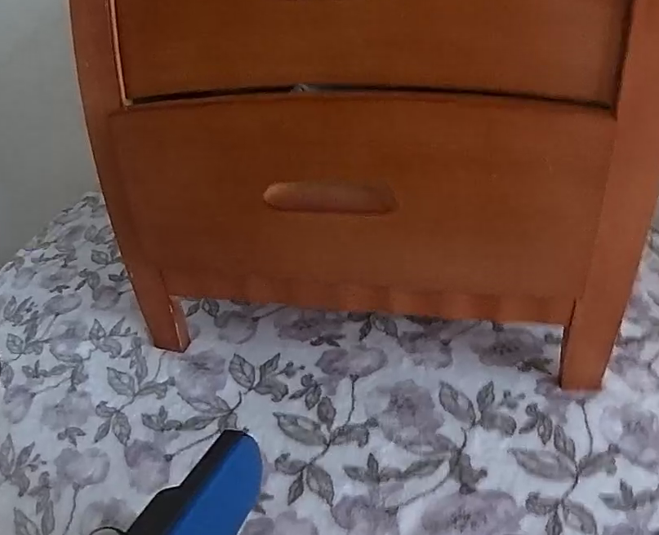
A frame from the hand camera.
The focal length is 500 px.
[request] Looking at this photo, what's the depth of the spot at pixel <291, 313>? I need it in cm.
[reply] Roughly 56.3 cm.
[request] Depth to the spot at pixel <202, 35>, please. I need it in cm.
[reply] It's about 34.1 cm away.
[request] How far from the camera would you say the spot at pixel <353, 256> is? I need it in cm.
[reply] 38.6 cm.
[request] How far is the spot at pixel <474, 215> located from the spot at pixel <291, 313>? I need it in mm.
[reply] Estimated: 281 mm.
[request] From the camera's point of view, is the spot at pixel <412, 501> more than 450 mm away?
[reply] no
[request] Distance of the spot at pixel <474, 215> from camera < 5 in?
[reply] no
